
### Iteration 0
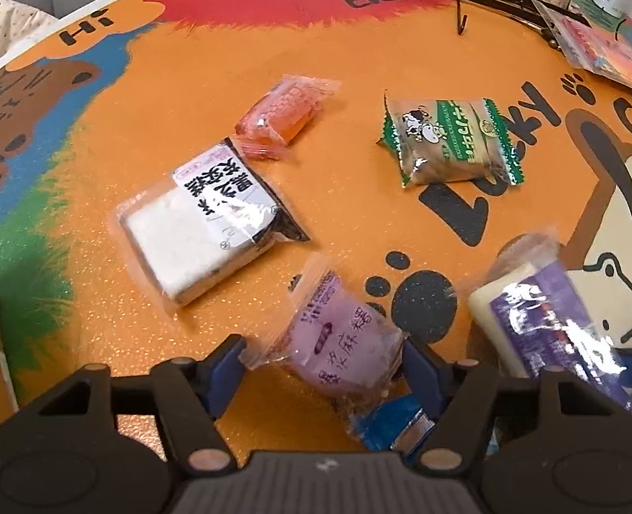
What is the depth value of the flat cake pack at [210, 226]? ~16.2 cm.
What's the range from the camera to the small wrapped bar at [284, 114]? ~20.0 cm.
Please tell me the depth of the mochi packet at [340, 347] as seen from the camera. ~13.9 cm.

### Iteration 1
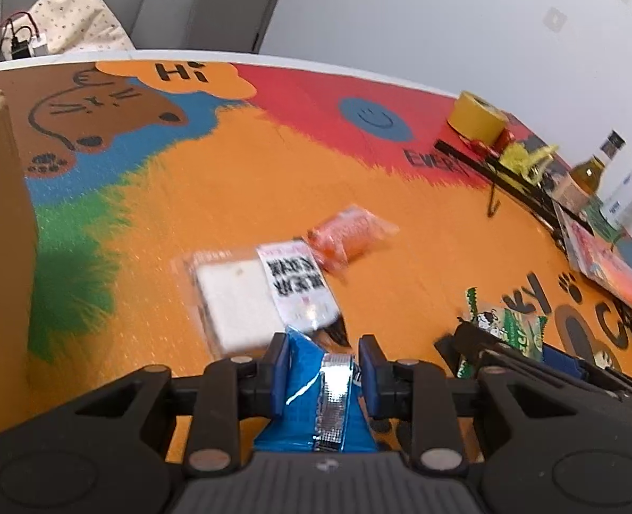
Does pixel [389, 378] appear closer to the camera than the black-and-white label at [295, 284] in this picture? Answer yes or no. Yes.
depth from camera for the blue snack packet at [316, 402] ~12.0 cm.
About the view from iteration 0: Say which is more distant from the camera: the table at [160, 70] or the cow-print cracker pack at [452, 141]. The table.
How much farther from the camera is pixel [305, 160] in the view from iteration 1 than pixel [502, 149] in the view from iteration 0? 11.3 cm.

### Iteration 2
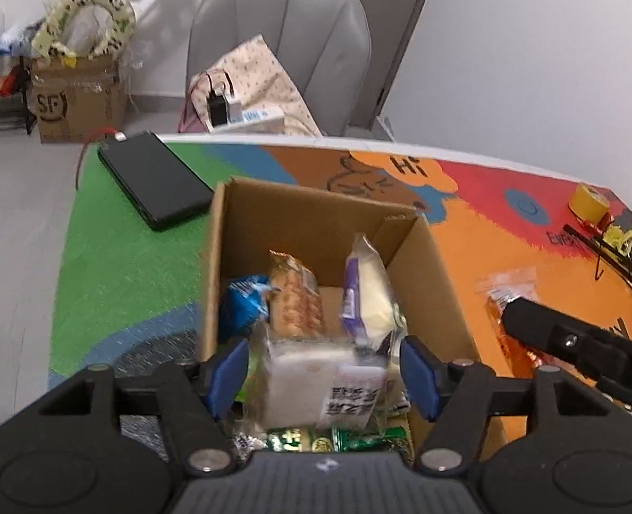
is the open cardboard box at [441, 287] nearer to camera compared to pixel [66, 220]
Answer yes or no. Yes.
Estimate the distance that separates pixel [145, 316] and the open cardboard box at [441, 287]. ~22.1 cm.
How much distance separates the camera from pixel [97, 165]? ~38.5 cm.
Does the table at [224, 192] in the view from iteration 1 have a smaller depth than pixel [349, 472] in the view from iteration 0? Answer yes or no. No.
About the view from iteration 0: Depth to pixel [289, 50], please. ~26.0 cm.

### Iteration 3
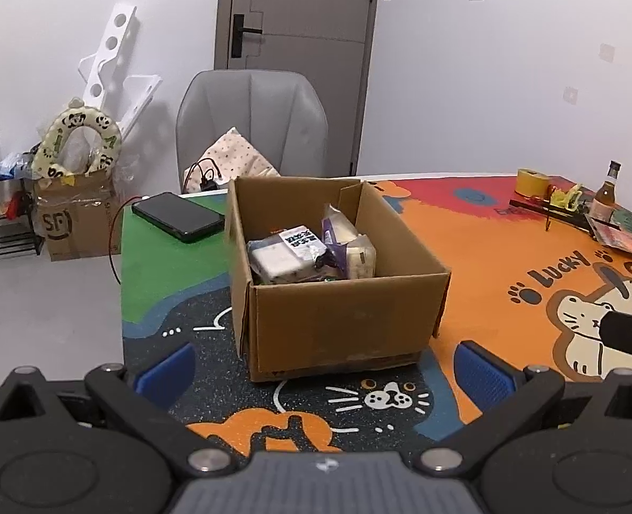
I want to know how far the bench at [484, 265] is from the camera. ~50.1 cm.
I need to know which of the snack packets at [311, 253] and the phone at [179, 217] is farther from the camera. The phone.
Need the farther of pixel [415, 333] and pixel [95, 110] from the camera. Pixel [95, 110].
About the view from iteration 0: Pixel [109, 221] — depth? ~18.9 cm.
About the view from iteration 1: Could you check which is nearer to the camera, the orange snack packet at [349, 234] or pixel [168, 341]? Pixel [168, 341].
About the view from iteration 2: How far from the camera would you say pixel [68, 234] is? ~31.2 cm.
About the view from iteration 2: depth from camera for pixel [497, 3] ~122.0 cm.
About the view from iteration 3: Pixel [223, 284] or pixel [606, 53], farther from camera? Pixel [606, 53].
